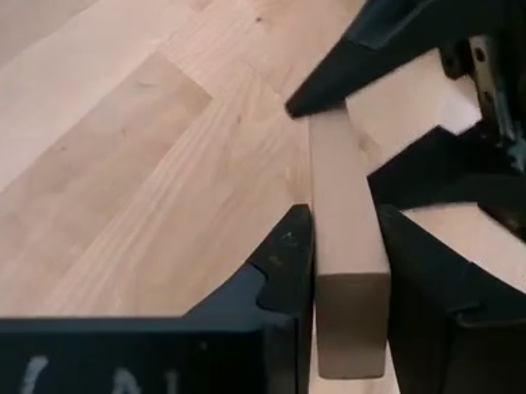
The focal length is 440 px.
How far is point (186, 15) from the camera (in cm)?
31.3
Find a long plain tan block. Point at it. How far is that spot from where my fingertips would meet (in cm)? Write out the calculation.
Where the fingertips would meet: pixel (338, 232), depth ≈ 11.0 cm
Long plain tan block: pixel (352, 266), depth ≈ 7.9 cm
Ahead = object depth − fingertip depth = 7.9 − 11.0 = -3.1 cm
Right of the fingertips ≈ 0.0 cm
Down from the fingertips ≈ 0.1 cm
Distance = √(ahead² + right² + down²) = √((-3.1)² + 0.0² + 0.1²) = 3.1 cm
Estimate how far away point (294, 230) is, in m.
0.089
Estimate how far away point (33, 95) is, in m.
0.231
